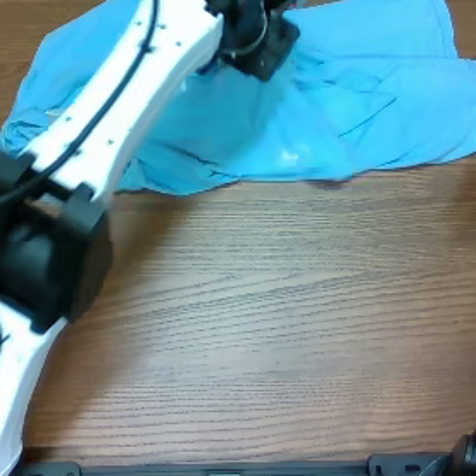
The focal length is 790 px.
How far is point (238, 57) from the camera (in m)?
0.767
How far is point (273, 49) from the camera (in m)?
0.760
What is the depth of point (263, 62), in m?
0.761
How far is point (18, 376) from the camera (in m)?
0.603
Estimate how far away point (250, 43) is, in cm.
73.7
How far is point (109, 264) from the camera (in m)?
0.583
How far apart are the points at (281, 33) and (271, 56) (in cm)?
2.4
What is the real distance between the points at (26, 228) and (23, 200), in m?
0.035
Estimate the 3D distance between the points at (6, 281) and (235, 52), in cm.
31.6
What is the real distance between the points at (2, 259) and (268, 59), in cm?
33.6
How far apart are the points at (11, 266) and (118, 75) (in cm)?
15.5
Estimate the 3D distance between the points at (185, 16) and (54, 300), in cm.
22.4
